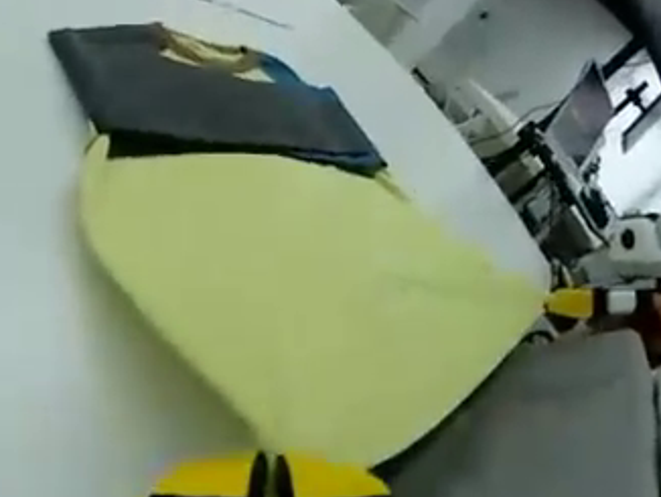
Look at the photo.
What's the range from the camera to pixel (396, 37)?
about 4030 mm
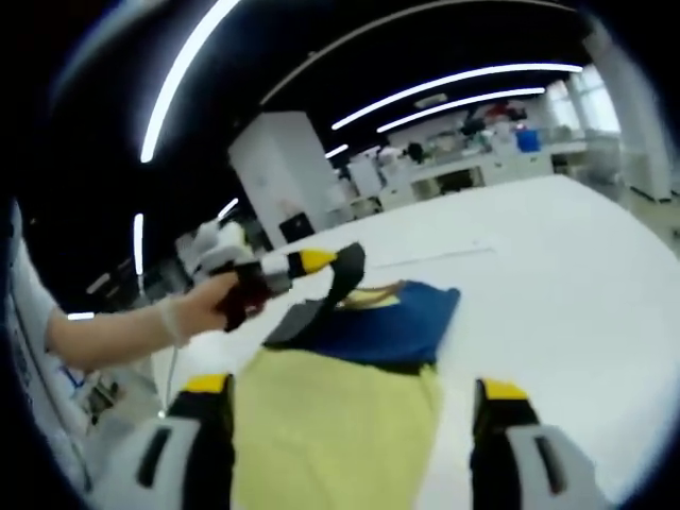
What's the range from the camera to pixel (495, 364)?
about 187 mm
